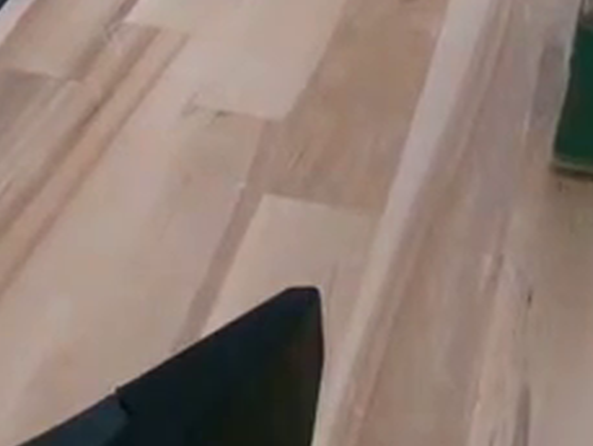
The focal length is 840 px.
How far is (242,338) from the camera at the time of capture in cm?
9.2

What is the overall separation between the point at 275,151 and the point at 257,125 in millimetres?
15

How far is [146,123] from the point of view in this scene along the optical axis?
0.34m

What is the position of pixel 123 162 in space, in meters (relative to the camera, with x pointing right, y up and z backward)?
(-0.061, 0.023, -0.325)

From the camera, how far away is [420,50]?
13.62 inches

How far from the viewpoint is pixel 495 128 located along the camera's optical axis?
0.32 meters

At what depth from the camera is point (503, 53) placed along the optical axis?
0.34 meters

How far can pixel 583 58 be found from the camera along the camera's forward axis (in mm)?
252

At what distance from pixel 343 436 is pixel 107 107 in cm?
16.5

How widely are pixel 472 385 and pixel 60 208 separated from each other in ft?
0.51

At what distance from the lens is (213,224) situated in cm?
30.3

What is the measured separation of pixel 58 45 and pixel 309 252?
151 millimetres

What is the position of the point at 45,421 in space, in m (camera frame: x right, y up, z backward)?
(-0.070, -0.057, -0.266)

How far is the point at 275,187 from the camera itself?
309mm

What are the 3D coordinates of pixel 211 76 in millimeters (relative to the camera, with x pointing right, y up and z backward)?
(-32, 59, -348)

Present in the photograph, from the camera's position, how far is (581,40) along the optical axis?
0.25 m

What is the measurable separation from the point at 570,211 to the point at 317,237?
0.09 meters
